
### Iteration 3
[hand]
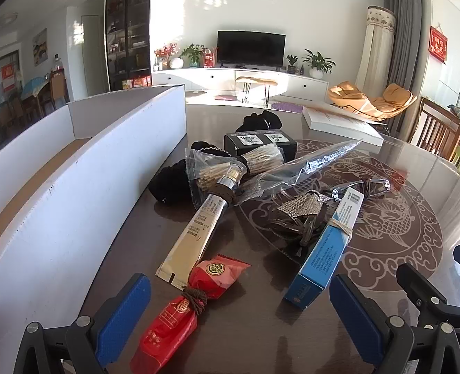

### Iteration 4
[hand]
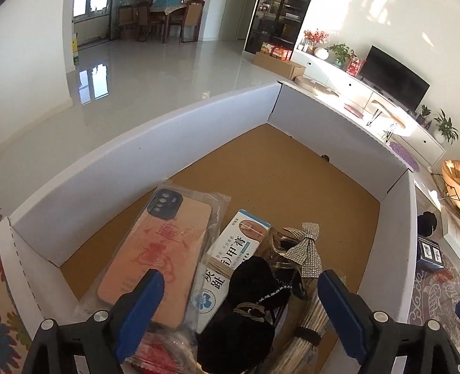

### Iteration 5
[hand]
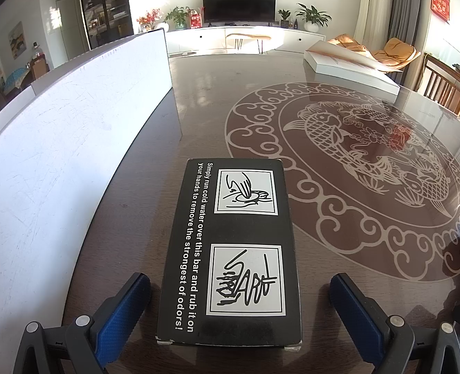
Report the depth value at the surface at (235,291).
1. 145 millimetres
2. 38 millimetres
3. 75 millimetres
3
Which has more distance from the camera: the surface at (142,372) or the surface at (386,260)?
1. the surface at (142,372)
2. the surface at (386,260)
2
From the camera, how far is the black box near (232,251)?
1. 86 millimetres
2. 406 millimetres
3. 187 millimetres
1
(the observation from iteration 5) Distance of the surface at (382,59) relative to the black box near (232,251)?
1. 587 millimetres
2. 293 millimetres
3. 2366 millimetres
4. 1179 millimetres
3
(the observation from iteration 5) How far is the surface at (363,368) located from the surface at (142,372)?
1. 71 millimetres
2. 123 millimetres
2
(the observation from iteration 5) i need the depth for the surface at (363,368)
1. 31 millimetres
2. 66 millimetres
2
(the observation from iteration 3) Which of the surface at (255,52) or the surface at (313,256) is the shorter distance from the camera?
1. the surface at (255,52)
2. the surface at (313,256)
2
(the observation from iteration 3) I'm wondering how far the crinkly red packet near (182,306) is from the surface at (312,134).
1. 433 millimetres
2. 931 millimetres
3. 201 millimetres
1
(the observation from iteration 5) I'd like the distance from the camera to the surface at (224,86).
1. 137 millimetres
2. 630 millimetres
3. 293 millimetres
3
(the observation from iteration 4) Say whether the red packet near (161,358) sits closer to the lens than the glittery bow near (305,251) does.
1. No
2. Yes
2
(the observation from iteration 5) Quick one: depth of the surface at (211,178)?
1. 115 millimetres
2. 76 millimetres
1
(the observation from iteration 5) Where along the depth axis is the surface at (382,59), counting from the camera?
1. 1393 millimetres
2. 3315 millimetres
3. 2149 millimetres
1
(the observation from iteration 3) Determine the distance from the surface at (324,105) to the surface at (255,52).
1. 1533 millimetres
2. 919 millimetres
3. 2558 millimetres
3
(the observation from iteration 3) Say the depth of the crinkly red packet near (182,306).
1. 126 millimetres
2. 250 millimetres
1
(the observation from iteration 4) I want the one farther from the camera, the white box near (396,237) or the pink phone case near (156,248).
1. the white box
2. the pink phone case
1
